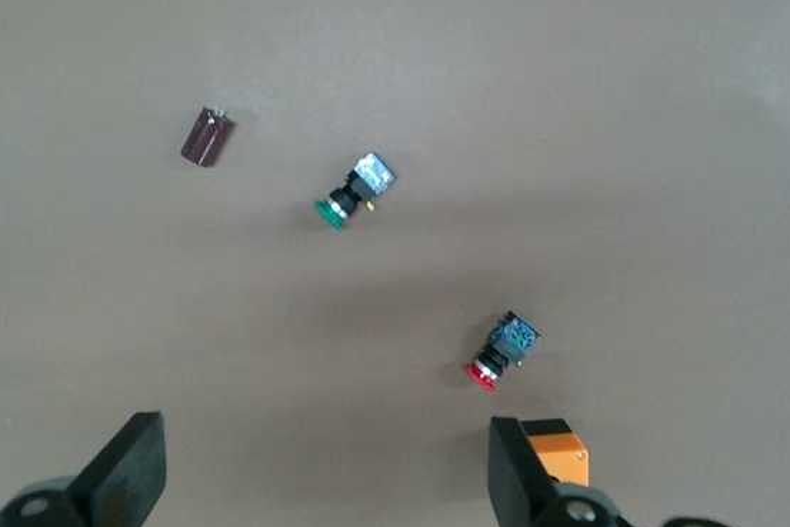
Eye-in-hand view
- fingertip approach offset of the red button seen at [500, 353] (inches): 15
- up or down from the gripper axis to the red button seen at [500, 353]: down
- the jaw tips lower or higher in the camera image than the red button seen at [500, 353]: lower
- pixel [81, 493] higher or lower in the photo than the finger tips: lower
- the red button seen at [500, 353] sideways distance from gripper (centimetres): 15 to the right
